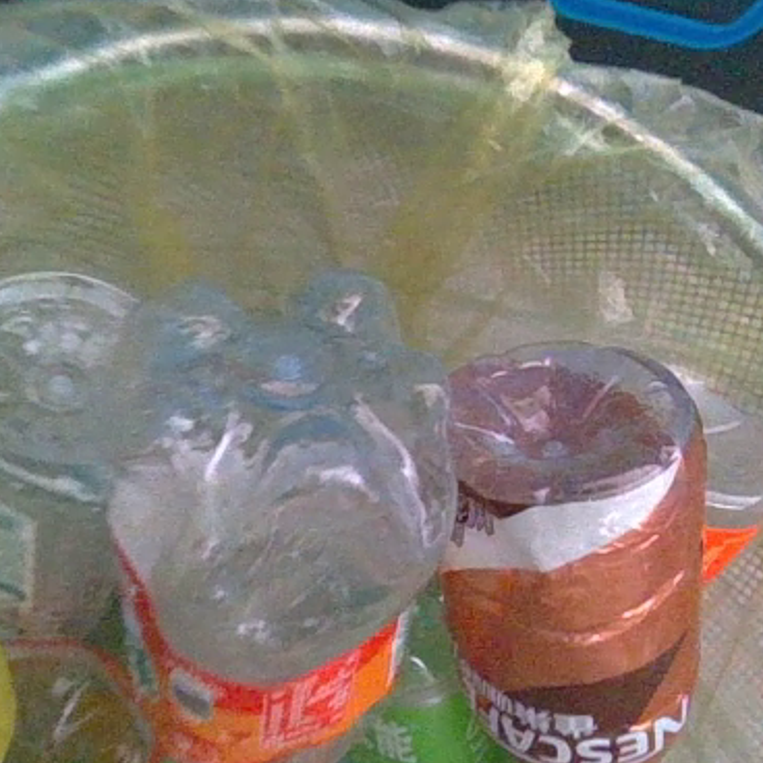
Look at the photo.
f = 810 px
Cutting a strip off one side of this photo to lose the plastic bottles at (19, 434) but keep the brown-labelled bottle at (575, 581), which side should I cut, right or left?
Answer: left
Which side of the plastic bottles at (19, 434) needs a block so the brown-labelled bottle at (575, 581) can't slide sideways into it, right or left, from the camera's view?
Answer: right
